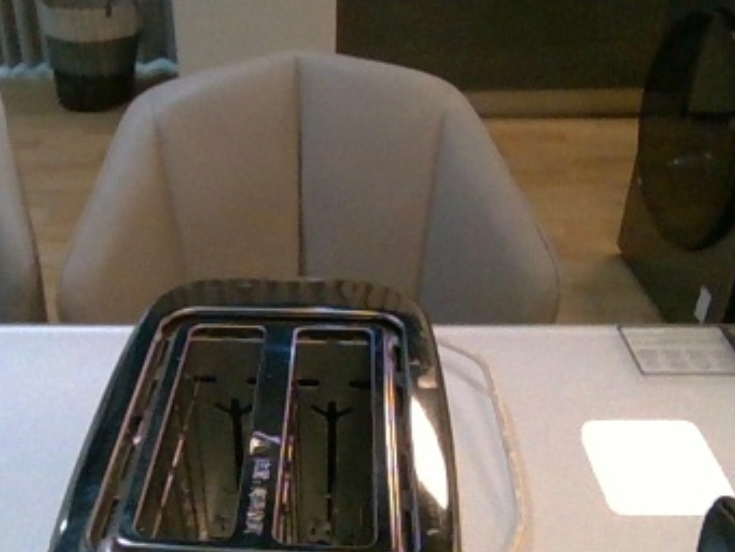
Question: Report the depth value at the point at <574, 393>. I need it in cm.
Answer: 70.9 cm.

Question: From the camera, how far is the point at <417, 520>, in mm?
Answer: 318 mm.

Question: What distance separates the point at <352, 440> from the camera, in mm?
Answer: 463 mm.

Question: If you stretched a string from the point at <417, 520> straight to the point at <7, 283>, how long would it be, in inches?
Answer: 25.8 in.

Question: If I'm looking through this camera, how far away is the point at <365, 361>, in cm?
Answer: 43.2 cm.

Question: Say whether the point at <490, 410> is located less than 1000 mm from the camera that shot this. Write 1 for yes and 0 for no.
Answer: 1

